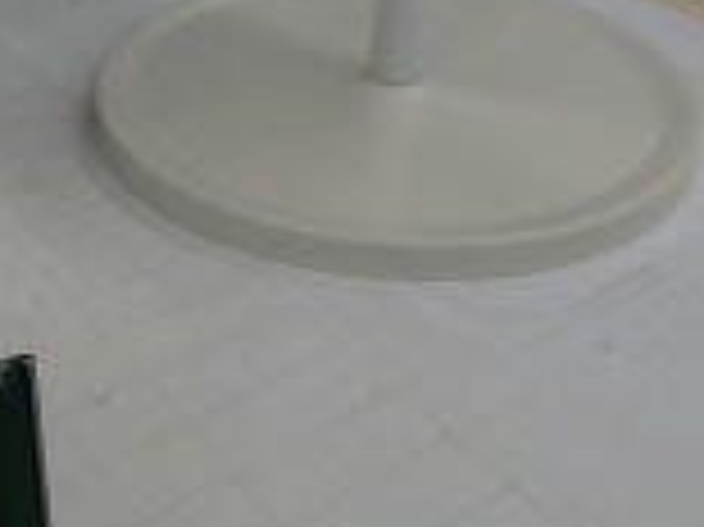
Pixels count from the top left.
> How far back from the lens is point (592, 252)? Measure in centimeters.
Depth: 29.2 centimeters.
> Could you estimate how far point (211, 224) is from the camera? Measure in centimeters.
It's about 28.8 centimeters away.
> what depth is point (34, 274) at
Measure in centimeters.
The camera is 27.2 centimeters from point (34, 274).
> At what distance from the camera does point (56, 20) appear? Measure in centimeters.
Roughly 41.5 centimeters.
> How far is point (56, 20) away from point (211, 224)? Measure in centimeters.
Close to 17.5 centimeters.
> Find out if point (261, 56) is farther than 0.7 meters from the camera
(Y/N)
N.
